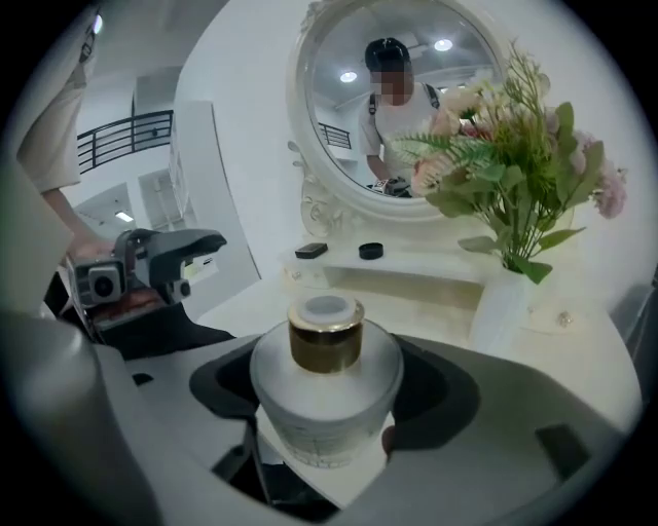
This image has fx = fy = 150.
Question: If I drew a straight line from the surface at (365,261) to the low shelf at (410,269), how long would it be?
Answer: 0.085 m

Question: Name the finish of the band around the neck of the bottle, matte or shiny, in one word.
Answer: Shiny

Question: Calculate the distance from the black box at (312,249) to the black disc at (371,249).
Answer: 0.147 m

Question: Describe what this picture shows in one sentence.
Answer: A gripper holds a frosted bottle with a gold collar over a white vanity table with a mirror and a vase of flowers, while a person stands to the left holding another device with a camera on it.

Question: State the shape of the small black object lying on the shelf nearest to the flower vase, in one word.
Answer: Round

